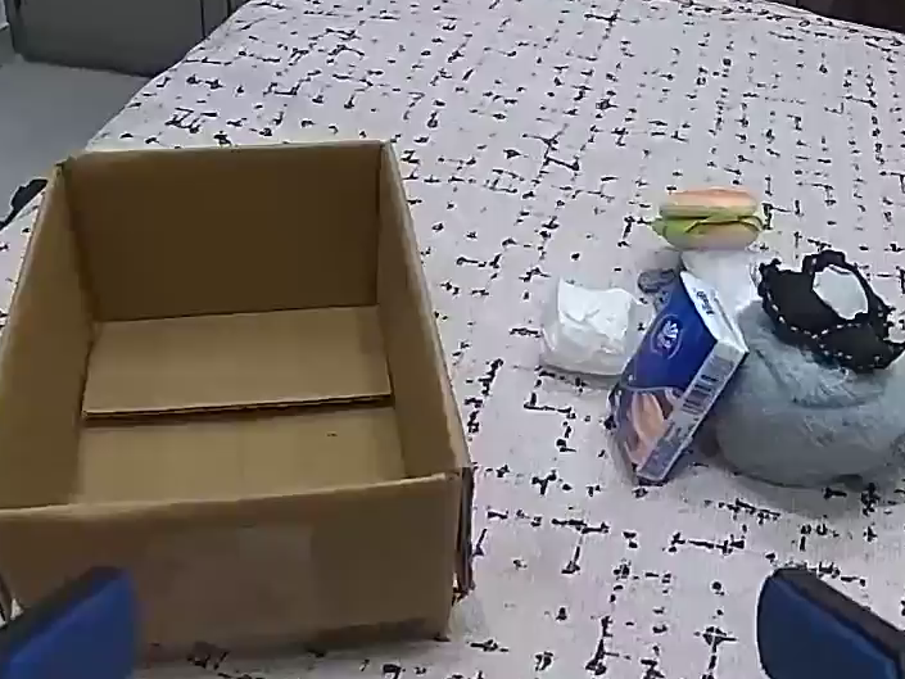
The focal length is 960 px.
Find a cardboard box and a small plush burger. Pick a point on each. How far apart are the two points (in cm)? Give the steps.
Cardboard box: at (222, 403), depth ≈ 42.0 cm
Small plush burger: at (701, 218), depth ≈ 45.3 cm
Offset in the image plane ≈ 24.0 cm
Depth offset = 45.3 − 42.0 = 3.3 cm
Distance = √(offset in the image plane² + depth offset²) = √(24.0² + 3.3²) = 24.2 cm
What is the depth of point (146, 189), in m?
0.414
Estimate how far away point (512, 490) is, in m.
0.399
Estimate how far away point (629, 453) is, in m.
0.392
